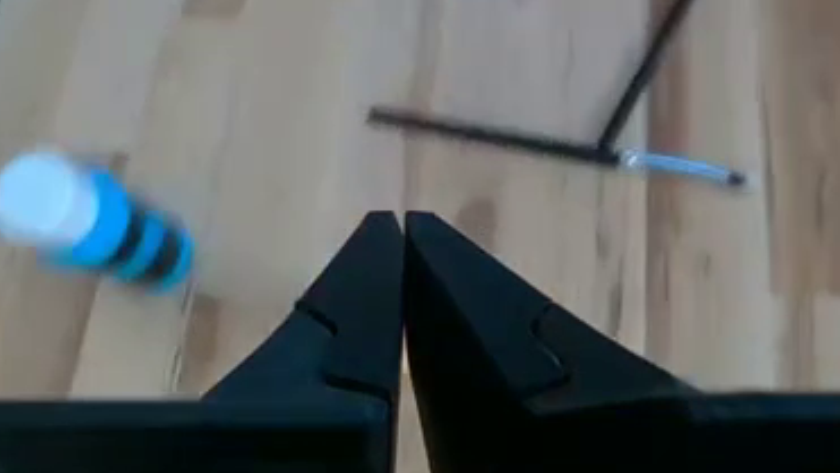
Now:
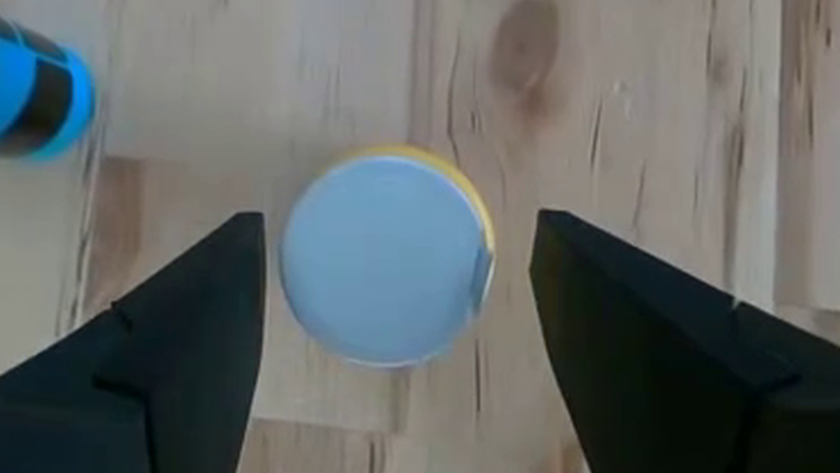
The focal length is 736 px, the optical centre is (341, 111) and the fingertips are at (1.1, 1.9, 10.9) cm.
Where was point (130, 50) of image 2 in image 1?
[218, 225]
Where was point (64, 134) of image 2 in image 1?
[173, 276]
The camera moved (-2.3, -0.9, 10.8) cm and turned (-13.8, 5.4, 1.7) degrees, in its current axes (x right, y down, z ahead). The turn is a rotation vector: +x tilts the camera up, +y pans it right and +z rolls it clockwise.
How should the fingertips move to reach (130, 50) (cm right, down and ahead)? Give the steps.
In image 1: (218, 225)
Lens distortion: small, but there's too little parallax to triangulate reliably
Depth by eye ≈ 20.3 cm
Right of the camera = (x − centre x) × depth ÷ focal length = (130 − 341) × 20.3 ÷ 736 = -5.8 cm
Down from the camera = (y − centre y) × depth ÷ focal length = (50 − 111) × 20.3 ÷ 736 = -1.7 cm
Offset = (right, down, depth) − fingertips = (-5.8, -1.7, 20.3) − (1.1, 1.9, 10.9) = (-6.9, -3.6, 9.4) cm
Would closing now pinch that exact spot? no
